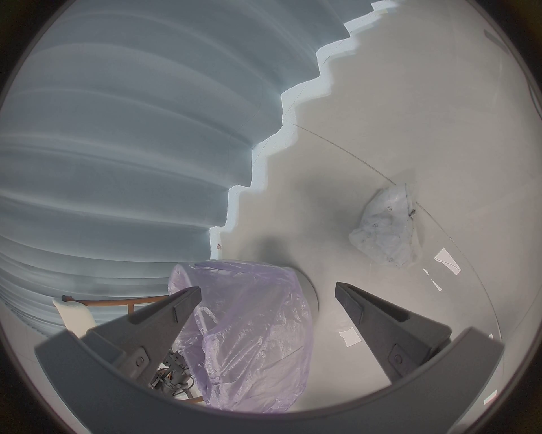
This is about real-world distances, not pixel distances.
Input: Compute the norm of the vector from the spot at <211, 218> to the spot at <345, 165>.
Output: 0.442 metres
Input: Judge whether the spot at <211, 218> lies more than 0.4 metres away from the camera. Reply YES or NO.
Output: YES
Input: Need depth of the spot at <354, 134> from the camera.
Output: 0.261 metres
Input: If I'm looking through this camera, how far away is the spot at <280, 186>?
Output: 0.389 metres
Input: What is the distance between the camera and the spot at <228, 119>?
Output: 0.344 metres
